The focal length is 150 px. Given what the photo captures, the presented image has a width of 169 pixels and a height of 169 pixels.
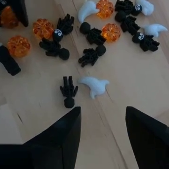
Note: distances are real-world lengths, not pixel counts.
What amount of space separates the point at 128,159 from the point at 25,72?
154mm

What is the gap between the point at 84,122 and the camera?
0.17 metres

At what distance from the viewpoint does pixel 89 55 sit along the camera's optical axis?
17.6cm

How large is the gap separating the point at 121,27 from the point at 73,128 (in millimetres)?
165

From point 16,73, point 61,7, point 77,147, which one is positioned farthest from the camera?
point 61,7

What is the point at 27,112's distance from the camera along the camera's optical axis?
0.16 meters

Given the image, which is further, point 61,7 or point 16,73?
point 61,7

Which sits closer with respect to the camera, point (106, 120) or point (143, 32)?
point (106, 120)

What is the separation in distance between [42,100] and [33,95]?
12 millimetres

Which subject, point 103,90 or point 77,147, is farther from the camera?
point 103,90

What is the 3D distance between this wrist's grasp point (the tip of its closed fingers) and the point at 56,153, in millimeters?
64

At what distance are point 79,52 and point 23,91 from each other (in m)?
0.08

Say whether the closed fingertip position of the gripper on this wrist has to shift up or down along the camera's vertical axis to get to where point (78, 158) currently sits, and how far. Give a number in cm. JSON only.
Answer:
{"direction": "down", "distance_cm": 6.1}

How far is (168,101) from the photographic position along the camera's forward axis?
0.19 metres

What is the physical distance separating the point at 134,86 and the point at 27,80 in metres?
0.13

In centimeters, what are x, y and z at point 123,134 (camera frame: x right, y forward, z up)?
(4.6, 17.8, -5.9)

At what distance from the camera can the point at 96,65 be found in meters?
0.18

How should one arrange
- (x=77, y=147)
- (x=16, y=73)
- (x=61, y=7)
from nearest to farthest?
(x=77, y=147) → (x=16, y=73) → (x=61, y=7)

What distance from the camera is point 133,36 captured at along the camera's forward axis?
19.7 cm

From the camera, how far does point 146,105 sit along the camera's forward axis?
0.617 feet

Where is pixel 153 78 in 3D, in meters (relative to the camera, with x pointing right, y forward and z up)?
(0.090, 0.196, 0.008)

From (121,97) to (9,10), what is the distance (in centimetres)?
15.9

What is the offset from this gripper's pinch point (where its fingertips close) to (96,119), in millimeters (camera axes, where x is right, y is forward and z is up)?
(1, 67, -21)

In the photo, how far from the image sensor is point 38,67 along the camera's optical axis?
17.4cm

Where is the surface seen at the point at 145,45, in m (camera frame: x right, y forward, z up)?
(0.077, 0.191, 0.050)

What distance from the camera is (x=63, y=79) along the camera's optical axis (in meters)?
0.18

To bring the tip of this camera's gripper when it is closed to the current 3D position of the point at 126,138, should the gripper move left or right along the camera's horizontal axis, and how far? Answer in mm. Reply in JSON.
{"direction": "right", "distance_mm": 36}
